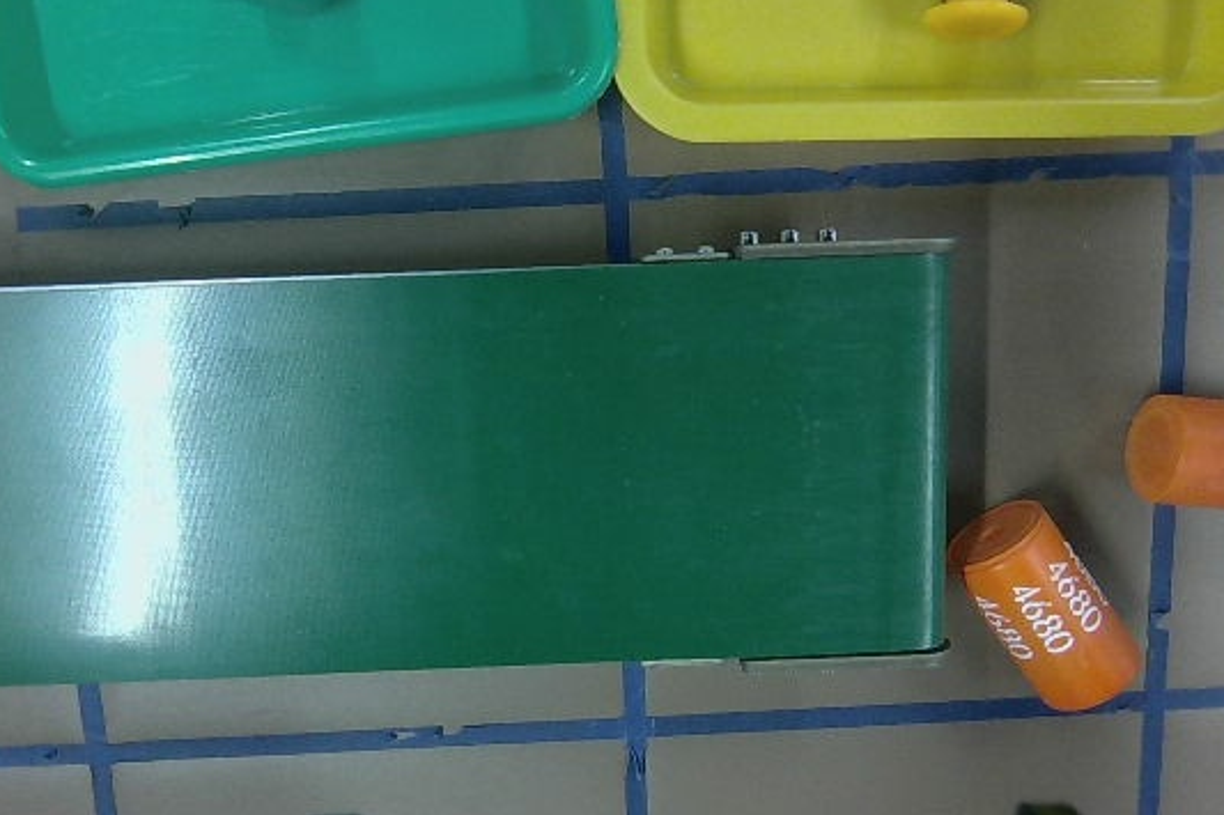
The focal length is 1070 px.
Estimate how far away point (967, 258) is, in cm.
44.9
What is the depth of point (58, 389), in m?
0.385
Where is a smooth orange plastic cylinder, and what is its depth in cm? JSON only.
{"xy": [1036, 593], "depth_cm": 43.1}
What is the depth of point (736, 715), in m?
0.485
